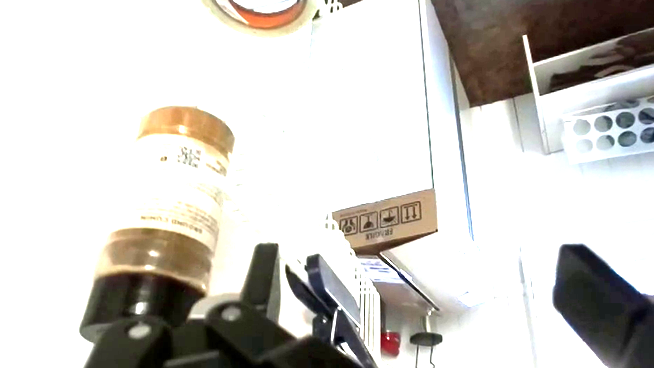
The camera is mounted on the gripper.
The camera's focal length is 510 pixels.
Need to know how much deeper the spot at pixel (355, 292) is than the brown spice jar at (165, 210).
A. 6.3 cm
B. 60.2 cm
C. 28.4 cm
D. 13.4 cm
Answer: D.
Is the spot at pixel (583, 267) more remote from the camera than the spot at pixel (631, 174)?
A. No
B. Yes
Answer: A.
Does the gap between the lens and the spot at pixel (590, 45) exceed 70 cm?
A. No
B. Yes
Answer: B.
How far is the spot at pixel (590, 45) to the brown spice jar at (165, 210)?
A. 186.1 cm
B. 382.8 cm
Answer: A.
